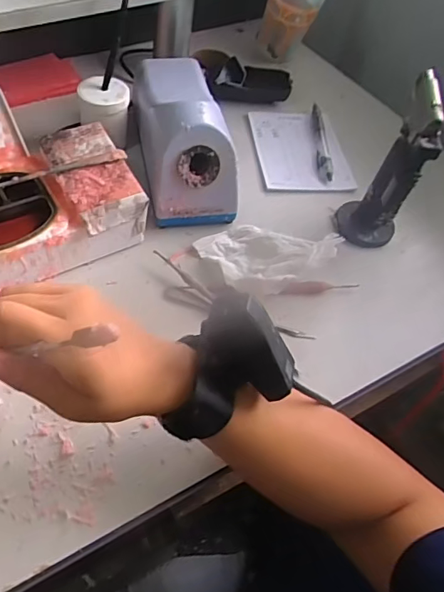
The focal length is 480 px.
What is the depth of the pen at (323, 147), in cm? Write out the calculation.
Edges: (312, 104), (328, 183)
Actual size across the view: about 9.9 cm
Apparent size = sqrt((328 - 312)^2 + (183 - 104)^2) = 81 px
Distance from the camera = focal length * actual size / apparent size = 480 * 9.9 / 81 = 58.7 cm
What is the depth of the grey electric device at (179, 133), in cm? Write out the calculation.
Edges: (170, 57), (202, 225)
Actual size across the view: about 18.6 cm
Apparent size = sqrt((202 - 170)^2 + (225 - 57)^2) = 171 px
Distance from the camera = focal length * actual size / apparent size = 480 * 18.6 / 171 = 52.2 cm
